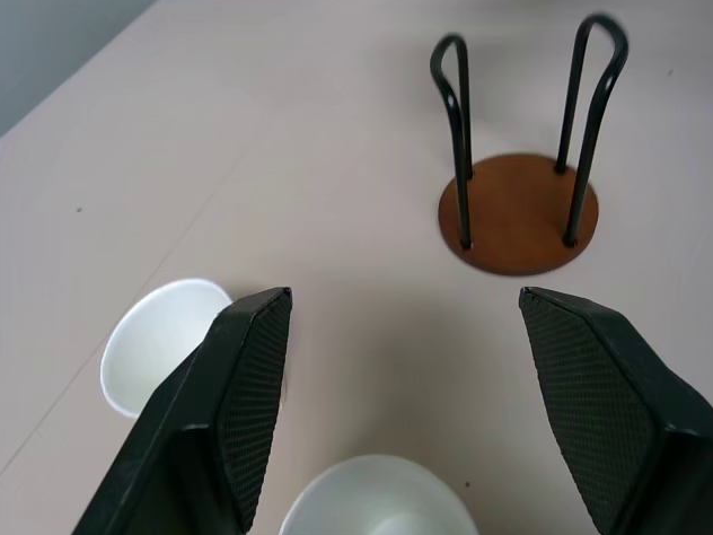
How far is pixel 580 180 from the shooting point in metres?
0.235

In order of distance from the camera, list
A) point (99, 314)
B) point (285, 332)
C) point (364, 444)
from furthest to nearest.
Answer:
1. point (99, 314)
2. point (364, 444)
3. point (285, 332)

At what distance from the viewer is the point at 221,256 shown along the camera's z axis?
35.6 centimetres

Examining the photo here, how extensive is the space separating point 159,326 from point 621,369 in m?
0.244

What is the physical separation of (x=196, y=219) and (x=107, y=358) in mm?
175

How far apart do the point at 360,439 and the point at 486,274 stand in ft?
0.423

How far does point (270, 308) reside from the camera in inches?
3.43

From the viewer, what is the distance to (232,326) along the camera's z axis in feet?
0.247

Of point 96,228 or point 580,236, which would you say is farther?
point 96,228

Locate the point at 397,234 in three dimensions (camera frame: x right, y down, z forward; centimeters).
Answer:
(3.0, -2.4, 32.1)

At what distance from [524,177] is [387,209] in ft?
0.325

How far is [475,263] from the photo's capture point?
0.287 meters

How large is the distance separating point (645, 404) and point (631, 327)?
0.016m

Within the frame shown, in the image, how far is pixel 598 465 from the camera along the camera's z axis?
71 mm

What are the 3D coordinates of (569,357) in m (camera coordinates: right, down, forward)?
(0.039, 0.016, 0.081)

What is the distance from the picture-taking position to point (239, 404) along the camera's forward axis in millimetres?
67

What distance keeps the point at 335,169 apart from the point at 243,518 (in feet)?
1.072

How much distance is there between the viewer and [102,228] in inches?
16.41

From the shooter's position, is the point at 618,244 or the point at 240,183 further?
the point at 240,183

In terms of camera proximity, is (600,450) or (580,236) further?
(580,236)

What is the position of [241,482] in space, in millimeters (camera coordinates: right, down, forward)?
(-18, 33, 68)

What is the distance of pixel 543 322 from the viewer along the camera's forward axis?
0.093 metres

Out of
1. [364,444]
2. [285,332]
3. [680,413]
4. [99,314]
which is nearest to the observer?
[680,413]
